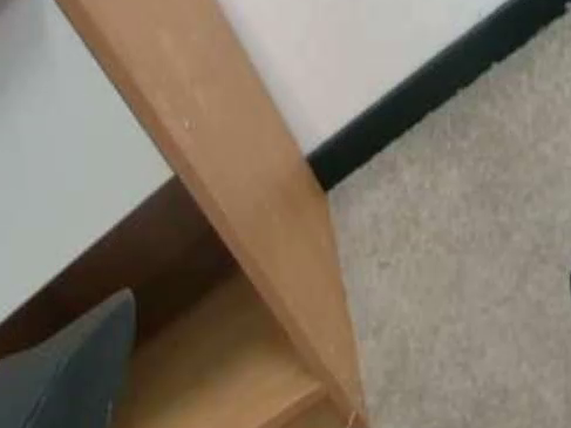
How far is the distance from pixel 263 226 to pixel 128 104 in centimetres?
16.6

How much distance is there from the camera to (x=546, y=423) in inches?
18.66

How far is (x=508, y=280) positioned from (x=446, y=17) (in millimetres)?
308

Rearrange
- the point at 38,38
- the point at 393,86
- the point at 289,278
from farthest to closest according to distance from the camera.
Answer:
the point at 393,86
the point at 289,278
the point at 38,38

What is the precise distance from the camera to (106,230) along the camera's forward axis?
1.488 feet

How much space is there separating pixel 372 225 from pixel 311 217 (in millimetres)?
94

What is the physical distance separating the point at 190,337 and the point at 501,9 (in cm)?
52.3

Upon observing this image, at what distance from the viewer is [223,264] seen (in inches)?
30.27

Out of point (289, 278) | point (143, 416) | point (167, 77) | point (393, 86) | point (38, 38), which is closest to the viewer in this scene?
point (38, 38)

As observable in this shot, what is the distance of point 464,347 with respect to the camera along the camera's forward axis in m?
0.567

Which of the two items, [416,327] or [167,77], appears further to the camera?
[416,327]

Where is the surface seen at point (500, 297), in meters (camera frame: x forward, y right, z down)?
(0.577, 0.222, 0.064)

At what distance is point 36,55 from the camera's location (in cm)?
39.0

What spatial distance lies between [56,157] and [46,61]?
56mm

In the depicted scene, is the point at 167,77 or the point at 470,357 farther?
the point at 470,357

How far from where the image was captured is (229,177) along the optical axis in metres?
0.504

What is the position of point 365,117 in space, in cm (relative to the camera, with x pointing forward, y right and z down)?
(80.3, 11.3, -10.1)

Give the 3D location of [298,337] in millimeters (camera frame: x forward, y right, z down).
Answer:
(529, 13, 86)

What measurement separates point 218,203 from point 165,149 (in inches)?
2.14

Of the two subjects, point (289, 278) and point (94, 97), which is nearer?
point (94, 97)

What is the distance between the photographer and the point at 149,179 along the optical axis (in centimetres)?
44.1

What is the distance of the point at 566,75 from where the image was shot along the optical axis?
70.2 cm

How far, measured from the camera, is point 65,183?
43.4 centimetres
